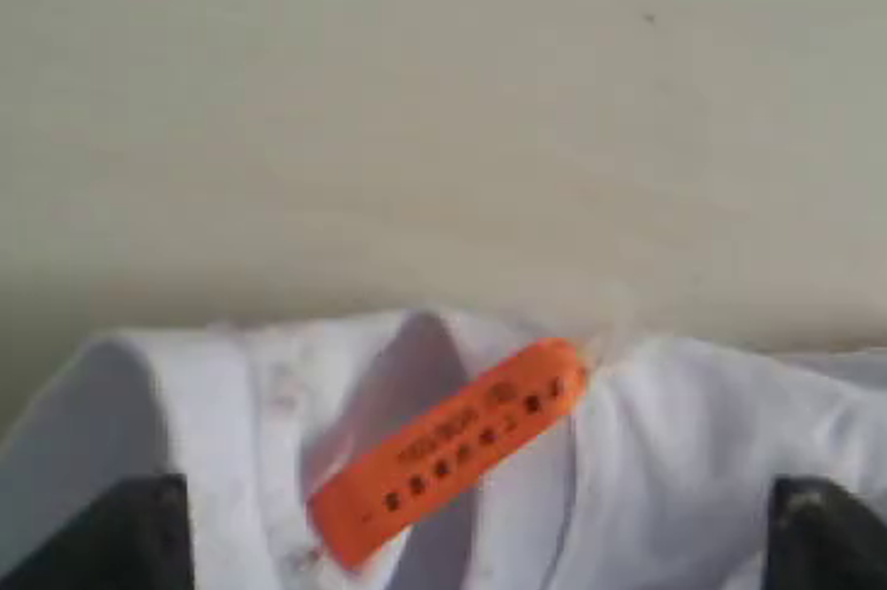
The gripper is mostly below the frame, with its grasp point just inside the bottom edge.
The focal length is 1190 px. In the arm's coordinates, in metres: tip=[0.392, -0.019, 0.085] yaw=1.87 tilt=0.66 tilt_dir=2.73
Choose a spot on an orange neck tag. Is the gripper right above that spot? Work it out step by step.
Orange neck tag: at (443, 447)
Spot straight below the gripper: (213, 487)
Gap right in the picture ≈ 0.030 m
Gap up in the picture ≈ 0.008 m
Picture right, in the arm's axes = (cos(yaw), sin(yaw)) = (cos(1.87), sin(1.87)) = (-0.295, 0.956)
Picture up, in the arm's axes = (-sin(yaw), cos(yaw)) = (-0.956, -0.295)
Move = gap right × picture right + gap up × picture up = 0.030 × (-0.295, 0.956) + 0.008 × (-0.956, -0.295) = (-0.016, 0.026) m
Goal = tip + move = (0.392, -0.019) + (-0.016, 0.026) = (0.376, 0.007) m
Length of the move = √((-0.016)² + 0.026²) = 0.031 m
Lined up (within 0.02 m)? 0.031 ≥ 0.02, so no
